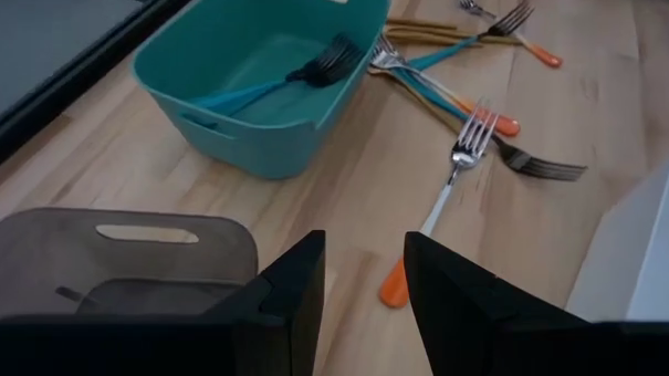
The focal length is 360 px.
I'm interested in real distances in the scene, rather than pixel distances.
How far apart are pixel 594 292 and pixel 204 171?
29.6 cm

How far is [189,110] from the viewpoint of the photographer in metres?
0.244

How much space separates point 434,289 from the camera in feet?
0.270

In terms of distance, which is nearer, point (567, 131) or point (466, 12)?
point (567, 131)

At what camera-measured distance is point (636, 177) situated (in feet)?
1.043

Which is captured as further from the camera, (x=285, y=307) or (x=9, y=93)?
(x=9, y=93)

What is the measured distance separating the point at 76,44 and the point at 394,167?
6.601ft

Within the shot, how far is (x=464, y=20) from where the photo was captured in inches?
17.36

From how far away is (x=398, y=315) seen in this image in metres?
0.245

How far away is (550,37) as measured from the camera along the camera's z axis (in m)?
0.428

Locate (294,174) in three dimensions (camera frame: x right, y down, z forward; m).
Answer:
(-0.033, -0.011, 0.298)

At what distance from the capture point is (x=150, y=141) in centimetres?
31.9

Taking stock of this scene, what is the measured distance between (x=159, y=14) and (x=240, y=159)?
0.797 ft

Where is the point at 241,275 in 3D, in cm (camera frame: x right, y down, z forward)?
(-6.3, 6.0, 24.4)

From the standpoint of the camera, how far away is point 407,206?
0.293 metres

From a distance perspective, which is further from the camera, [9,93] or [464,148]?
[9,93]

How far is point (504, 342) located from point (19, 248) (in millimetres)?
238

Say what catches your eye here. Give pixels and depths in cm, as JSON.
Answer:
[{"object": "orange handle", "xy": [395, 288], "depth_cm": 25.3}, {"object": "dark fork", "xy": [541, 163], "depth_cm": 31.3}]
